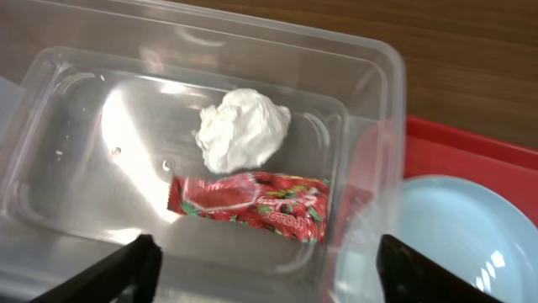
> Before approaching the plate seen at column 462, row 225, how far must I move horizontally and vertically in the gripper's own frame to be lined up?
right: 17.4 centimeters / down: 9.5 centimeters
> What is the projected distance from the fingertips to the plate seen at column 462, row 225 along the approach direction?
12.0 centimeters
